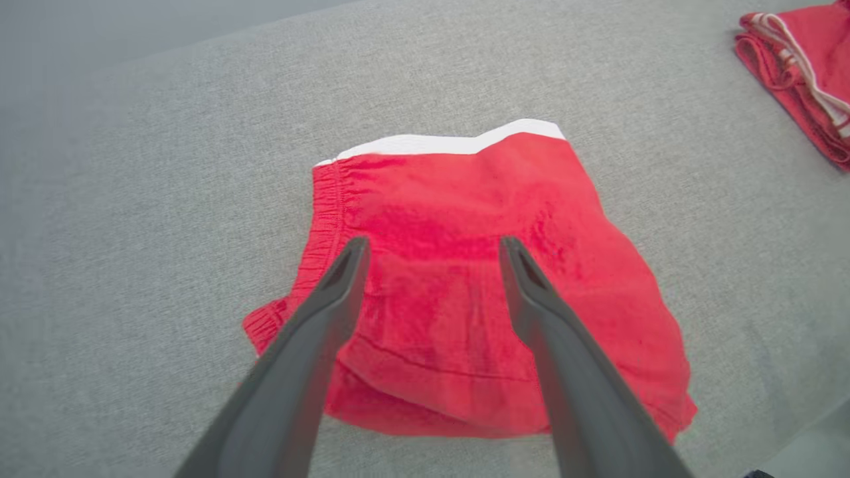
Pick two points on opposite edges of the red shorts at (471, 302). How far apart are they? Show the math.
True size ≈ 18.1 cm
Edges: (468, 437), (476, 137)
Size in the image = √((476 - 468)² + (437 - 137)²) = 300 px
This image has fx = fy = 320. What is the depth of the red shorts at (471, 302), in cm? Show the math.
Distance from the camera = focal length · true size / size in the image = 320 · 18.1 / 300 = 19.3 cm
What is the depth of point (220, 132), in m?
0.246
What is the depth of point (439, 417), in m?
0.155
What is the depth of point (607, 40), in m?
0.295
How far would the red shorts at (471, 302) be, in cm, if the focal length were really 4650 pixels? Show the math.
Distance from the camera = focal length · true size / size in the image = 4650 · 18.1 / 300 = 280.6 cm
